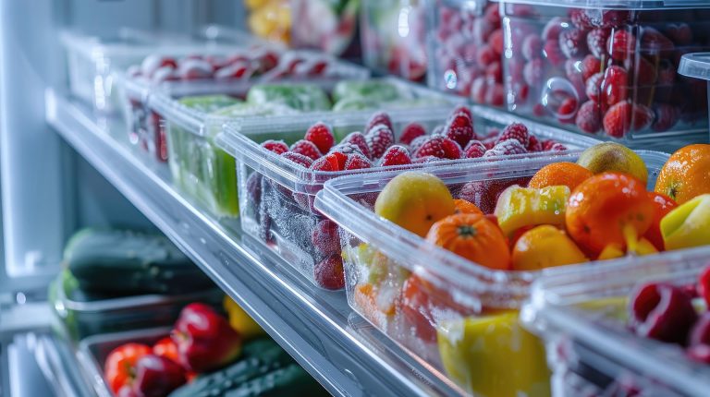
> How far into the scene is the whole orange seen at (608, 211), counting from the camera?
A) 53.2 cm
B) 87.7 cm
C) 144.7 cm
B)
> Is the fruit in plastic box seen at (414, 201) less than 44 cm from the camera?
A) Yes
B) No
B)
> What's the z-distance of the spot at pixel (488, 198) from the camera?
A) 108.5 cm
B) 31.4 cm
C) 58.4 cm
A)
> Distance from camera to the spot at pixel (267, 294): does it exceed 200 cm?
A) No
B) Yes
A)
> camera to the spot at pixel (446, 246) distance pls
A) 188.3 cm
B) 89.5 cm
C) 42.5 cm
B)
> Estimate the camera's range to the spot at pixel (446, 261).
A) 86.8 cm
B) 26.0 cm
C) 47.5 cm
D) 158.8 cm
A)
